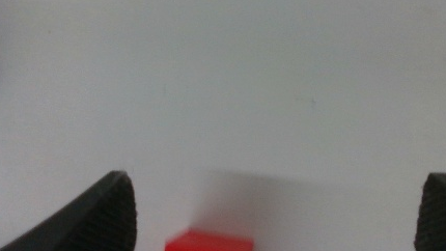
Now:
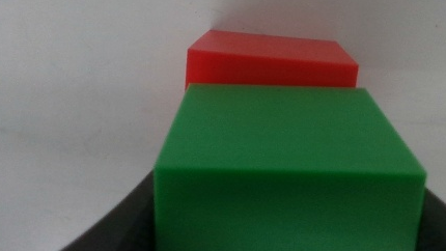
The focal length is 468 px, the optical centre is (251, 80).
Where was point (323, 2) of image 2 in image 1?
[246, 212]
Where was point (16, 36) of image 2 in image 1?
hidden
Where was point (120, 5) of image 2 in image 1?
[146, 205]
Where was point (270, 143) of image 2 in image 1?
out of view
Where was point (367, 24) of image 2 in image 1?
[269, 226]
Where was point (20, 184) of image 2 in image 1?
out of view
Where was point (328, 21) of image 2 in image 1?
[249, 222]
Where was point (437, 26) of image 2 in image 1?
[304, 230]
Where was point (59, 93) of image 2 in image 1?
hidden
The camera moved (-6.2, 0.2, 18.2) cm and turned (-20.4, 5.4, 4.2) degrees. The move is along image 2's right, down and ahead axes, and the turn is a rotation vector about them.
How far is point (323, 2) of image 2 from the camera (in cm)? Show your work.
Same point in image 1: (246, 212)
Lens distortion: small
Without the rotation = (246, 212) rotated by (20.4, -5.4, -4.2) degrees = (206, 44)
Shift in x = 206 - 323 = -117 px
Pixels from centre = 206 - 251 = -45 px
Depth = (focal length * move right - pixels from centre * move ahead) / shift = (468 * (-6.2) - (-45) * 18.2) / (-117) = (-2901.6 - (-819)) / (-117) = -2082.6 / (-117) = 17.8 cm
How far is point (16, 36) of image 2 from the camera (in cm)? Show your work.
Same point in image 1: hidden, so can't triangulate
Estimated depth ≈ 18.5 cm
